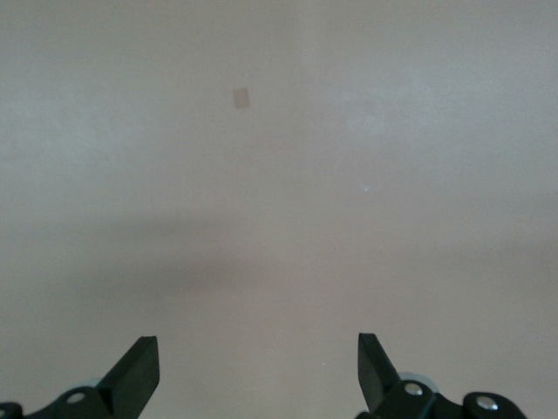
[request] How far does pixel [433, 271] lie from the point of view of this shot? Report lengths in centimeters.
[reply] It's about 57.3 centimeters away.
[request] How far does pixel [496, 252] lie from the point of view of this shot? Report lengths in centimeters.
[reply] It's about 56.7 centimeters away.
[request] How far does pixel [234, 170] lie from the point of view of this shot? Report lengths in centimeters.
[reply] It's about 54.1 centimeters away.
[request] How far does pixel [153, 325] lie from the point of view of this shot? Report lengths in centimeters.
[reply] It's about 58.5 centimeters away.
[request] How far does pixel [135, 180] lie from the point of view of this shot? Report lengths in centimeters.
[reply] It's about 54.3 centimeters away.
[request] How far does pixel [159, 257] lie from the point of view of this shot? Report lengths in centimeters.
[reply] It's about 56.5 centimeters away.
